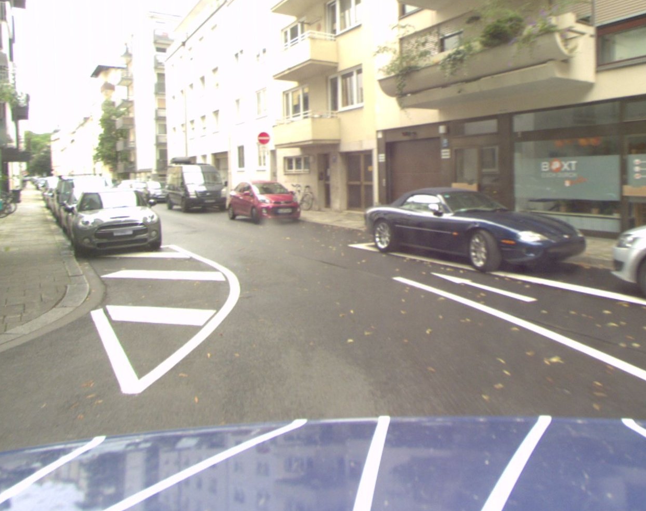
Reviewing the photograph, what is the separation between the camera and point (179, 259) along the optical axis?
412 inches

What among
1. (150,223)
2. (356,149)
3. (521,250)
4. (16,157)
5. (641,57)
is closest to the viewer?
(521,250)

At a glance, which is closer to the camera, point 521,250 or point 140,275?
point 521,250

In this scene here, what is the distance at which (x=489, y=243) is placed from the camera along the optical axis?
273 inches

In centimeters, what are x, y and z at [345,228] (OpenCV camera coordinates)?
(77, -85, 1473)

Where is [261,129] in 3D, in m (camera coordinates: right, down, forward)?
(-3.12, -6.65, 25.03)

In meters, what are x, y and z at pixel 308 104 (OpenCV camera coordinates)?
(-0.55, -6.57, 20.28)

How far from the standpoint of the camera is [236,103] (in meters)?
28.4

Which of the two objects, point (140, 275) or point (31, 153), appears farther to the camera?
point (31, 153)

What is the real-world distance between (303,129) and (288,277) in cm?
1070

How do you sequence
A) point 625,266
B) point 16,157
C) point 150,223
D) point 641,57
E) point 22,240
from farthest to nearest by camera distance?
point 16,157
point 22,240
point 150,223
point 641,57
point 625,266

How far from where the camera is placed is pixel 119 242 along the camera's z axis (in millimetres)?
10598

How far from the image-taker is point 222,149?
31.3 metres

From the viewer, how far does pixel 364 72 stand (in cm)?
1551

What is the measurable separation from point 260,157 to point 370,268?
61.1 ft

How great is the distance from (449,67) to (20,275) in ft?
29.6

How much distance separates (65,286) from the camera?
8054mm

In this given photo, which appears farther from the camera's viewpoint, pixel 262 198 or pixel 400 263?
pixel 262 198

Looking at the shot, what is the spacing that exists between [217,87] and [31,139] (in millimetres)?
11994

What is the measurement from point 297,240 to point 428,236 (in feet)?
17.6

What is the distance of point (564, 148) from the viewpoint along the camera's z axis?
9517mm

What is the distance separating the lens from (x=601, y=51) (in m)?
8.39

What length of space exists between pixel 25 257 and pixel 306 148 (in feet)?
33.4
